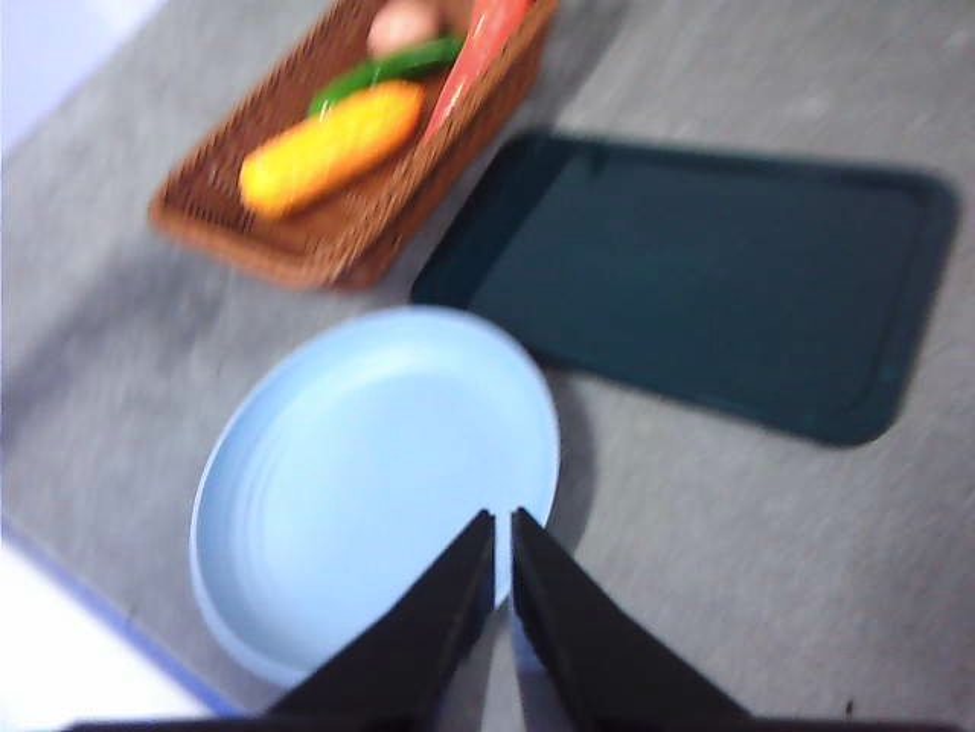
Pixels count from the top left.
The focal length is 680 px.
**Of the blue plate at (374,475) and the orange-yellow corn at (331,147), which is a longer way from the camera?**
orange-yellow corn

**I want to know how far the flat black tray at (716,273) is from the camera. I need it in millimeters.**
355

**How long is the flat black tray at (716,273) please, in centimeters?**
26.7

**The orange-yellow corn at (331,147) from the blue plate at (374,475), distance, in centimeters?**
22.1

